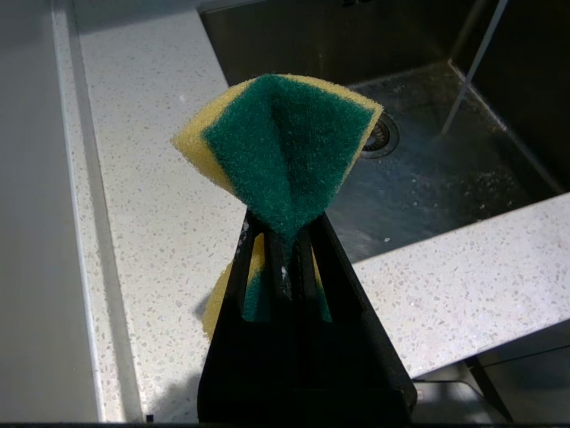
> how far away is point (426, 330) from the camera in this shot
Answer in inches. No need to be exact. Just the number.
12
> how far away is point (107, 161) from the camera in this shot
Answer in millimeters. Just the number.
371
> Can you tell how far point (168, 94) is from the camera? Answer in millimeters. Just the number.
423
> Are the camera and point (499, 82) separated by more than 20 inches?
Yes.
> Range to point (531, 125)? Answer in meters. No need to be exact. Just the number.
0.68
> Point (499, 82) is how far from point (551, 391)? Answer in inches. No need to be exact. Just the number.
25
